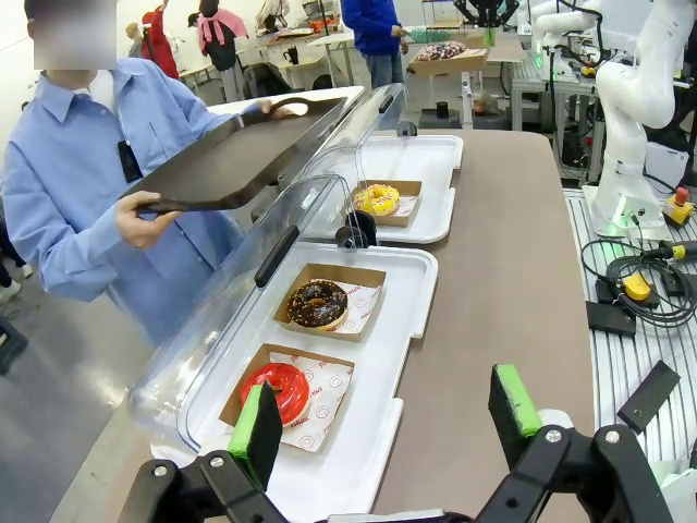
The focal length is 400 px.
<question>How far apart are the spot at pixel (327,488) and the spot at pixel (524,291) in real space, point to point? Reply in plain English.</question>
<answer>Roughly 409 mm.</answer>
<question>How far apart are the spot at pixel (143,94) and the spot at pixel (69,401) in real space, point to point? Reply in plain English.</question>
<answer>Roughly 1856 mm.</answer>
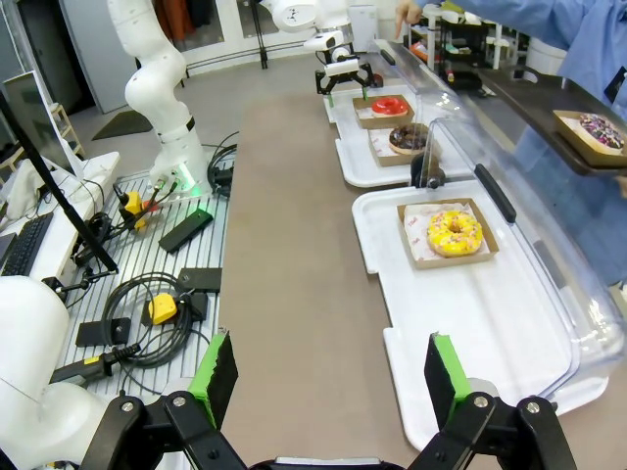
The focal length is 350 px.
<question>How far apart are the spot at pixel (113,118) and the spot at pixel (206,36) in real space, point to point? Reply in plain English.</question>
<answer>Roughly 1532 mm.</answer>
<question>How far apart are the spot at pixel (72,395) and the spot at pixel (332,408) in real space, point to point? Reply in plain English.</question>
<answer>Roughly 336 mm.</answer>
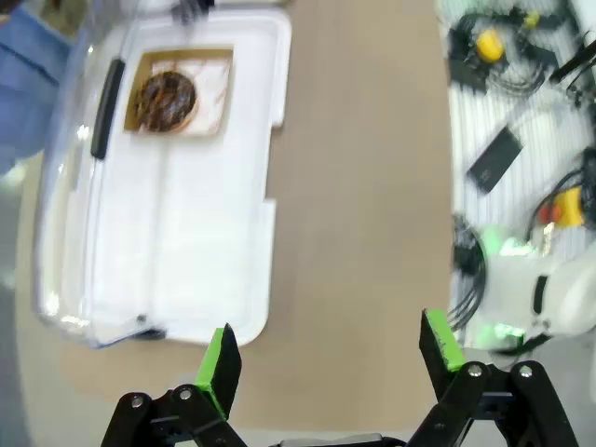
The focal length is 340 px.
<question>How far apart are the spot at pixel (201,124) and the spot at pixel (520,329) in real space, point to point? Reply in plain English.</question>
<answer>Roughly 586 mm.</answer>
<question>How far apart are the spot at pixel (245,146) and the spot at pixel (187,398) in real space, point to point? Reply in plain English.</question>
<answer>Roughly 379 mm.</answer>
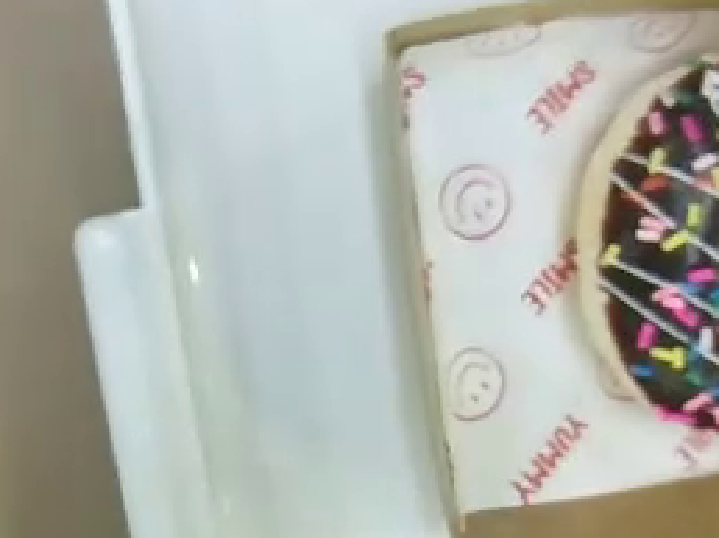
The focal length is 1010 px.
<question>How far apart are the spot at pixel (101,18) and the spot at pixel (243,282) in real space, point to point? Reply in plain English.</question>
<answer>Roughly 71 mm.</answer>
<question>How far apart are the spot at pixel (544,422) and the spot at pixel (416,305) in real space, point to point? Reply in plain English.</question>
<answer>Roughly 48 mm.</answer>
